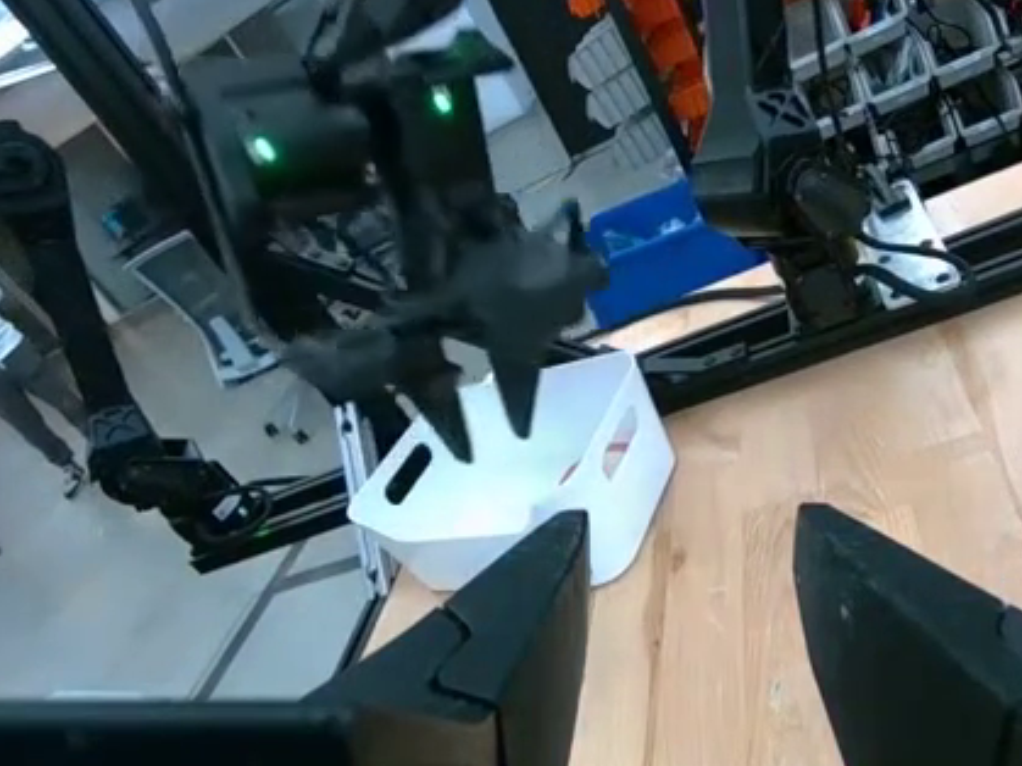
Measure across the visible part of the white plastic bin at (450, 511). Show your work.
Real size: about 21.9 cm
Edges: (358, 524), (672, 453)
Size in pixels = sqrt((672 - 358)^2 + (524 - 453)^2) = 322 px
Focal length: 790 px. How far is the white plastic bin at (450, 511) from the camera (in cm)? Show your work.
Distance from the camera = focal length * real size / size in pixels = 790 * 21.9 / 322 = 53.7 cm
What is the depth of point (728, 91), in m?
0.479
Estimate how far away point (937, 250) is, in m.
0.538
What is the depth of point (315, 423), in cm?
358.6
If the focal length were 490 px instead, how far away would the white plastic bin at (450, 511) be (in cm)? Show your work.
Distance from the camera = focal length * real size / size in pixels = 490 * 21.9 / 322 = 33.3 cm
